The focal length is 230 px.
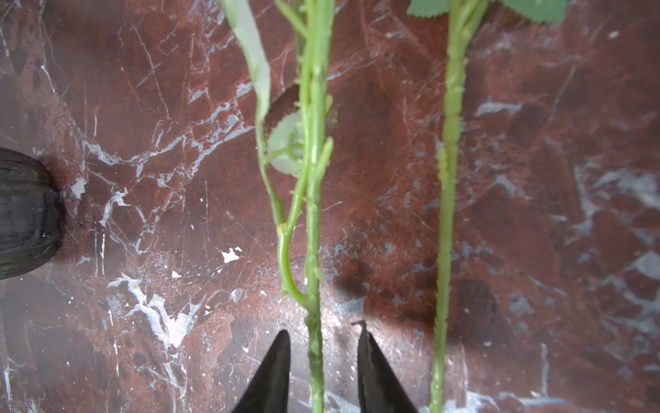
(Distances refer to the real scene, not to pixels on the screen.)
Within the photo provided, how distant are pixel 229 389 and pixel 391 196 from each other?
15.3 cm

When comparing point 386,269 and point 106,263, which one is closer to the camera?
point 386,269

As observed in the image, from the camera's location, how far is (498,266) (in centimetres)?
9.5

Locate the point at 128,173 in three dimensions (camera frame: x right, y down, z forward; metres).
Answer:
(-0.140, -0.023, 0.168)

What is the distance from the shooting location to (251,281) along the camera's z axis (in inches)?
5.41

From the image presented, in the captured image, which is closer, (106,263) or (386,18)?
(386,18)

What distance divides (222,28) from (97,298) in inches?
8.63

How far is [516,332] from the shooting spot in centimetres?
9.4

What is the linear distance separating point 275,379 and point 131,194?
16.9cm

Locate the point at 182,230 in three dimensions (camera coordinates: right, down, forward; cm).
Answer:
(-9.3, 1.4, 15.4)

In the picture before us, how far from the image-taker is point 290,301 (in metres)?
0.130

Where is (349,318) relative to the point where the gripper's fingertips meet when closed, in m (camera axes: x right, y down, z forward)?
(0.013, 0.002, 0.023)

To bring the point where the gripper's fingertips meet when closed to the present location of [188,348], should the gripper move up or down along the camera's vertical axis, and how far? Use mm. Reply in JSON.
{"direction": "down", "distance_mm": 40}

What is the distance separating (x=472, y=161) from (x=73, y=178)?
0.936 feet

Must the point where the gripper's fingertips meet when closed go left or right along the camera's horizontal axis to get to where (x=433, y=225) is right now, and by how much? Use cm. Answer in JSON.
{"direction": "right", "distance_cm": 4.8}

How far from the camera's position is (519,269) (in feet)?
0.304

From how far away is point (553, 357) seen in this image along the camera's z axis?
0.298 ft

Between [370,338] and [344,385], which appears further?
[344,385]

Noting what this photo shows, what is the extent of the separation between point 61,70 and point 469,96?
0.955 feet

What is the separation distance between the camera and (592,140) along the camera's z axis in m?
0.082

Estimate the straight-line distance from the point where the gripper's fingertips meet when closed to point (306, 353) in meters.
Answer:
0.043

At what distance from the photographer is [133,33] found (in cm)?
15.6

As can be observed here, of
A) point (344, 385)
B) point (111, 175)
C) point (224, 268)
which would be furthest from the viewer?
point (111, 175)

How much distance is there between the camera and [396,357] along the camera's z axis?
112mm

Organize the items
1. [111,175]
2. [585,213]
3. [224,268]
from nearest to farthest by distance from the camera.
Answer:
1. [585,213]
2. [224,268]
3. [111,175]

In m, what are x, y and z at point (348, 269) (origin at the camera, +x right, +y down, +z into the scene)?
(0.013, 0.029, 0.117)

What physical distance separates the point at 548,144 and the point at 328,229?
93 mm
